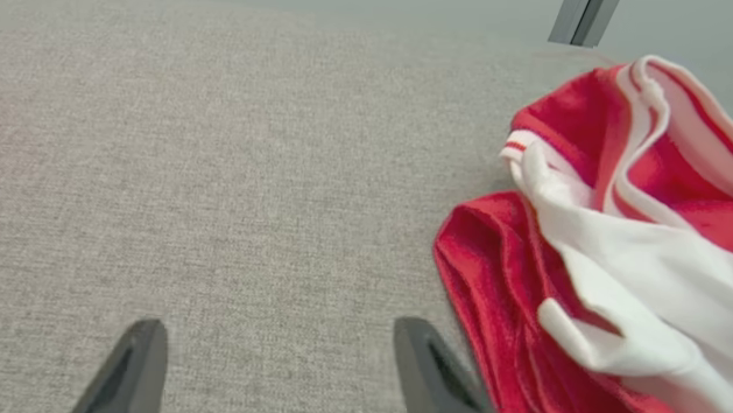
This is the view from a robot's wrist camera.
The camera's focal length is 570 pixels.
(1) Which has more distance from the camera: the surface at (413, 56) or the surface at (217, 342)?
1. the surface at (217, 342)
2. the surface at (413, 56)
Solution: 2. the surface at (413, 56)
(2) How far is the surface at (217, 342) located from the surface at (712, 8)?
1. 78.4 centimeters
2. 54.2 centimeters
Solution: 1. 78.4 centimeters
(3) Estimate the distance from the camera to the surface at (543, 211).
1. 70.3 centimeters
2. 34.9 centimeters
3. 17.3 centimeters
Solution: 3. 17.3 centimeters
(4) what is distance of the surface at (291, 166) to the camera
1. 36.6 centimeters
2. 57.6 centimeters
3. 14.8 centimeters
4. 23.3 centimeters
Solution: 4. 23.3 centimeters
(5) So how far away from us is the surface at (364, 347) in this picture?
1. 16.8 centimeters
2. 114.3 centimeters
3. 31.8 centimeters
4. 60.3 centimeters
Solution: 1. 16.8 centimeters
(6) Next: the surface at (712, 8) or the surface at (414, 382), which is closer to the camera?
1. the surface at (712, 8)
2. the surface at (414, 382)
Solution: 2. the surface at (414, 382)
(7) I'd like to know the distance between the surface at (364, 347) and the surface at (414, 382).
1. 7.9 centimeters
2. 12.0 centimeters
3. 18.2 centimeters
4. 27.6 centimeters
Solution: 1. 7.9 centimeters
